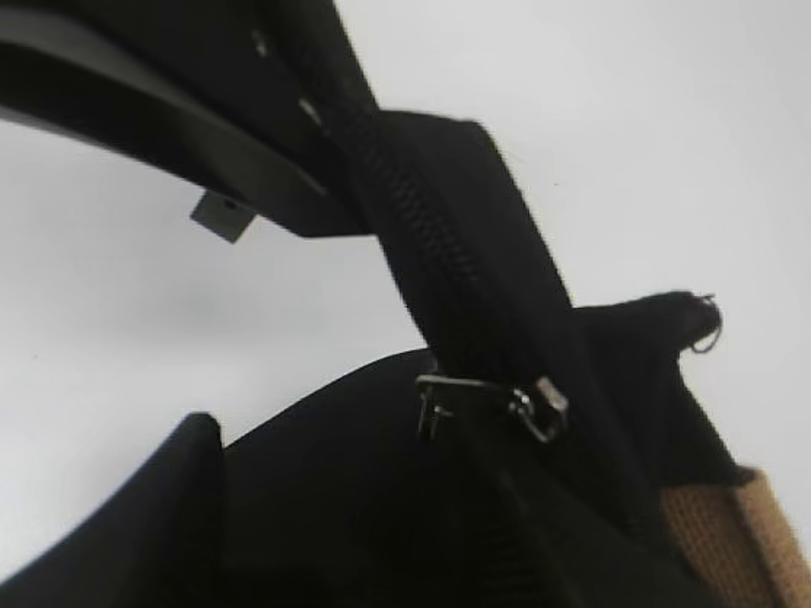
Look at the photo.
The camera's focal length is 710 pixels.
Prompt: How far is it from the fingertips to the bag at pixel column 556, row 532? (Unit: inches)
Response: 1.8 in.

